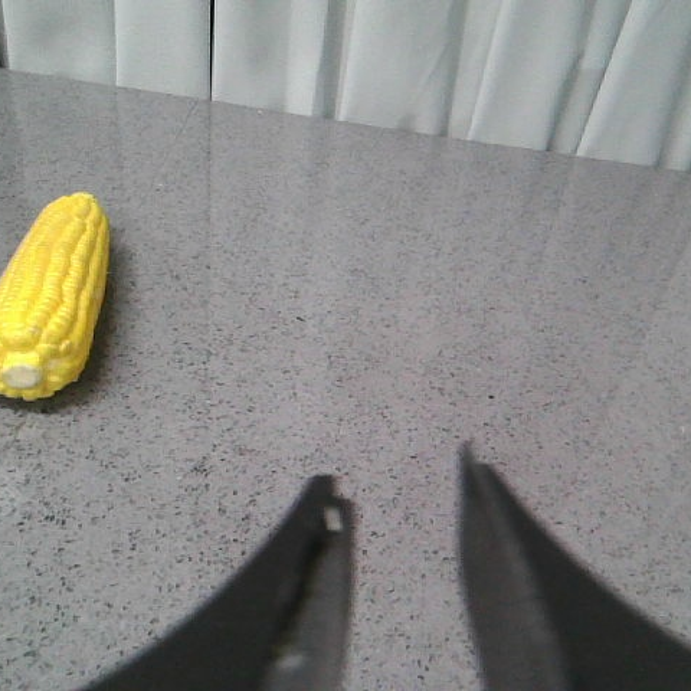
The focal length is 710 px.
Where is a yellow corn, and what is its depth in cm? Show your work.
Location: (35, 330)
Edges: (4, 274), (96, 319)
Size in pixels = √((96 - 4)² + (319 - 274)²) = 102 px
Real size ≈ 4.9 cm
Depth = focal length · real size / size in pixels = 710 · 4.9 / 102 = 34.1 cm
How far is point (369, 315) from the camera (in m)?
0.45
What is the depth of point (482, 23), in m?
0.68
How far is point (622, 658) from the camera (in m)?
0.07
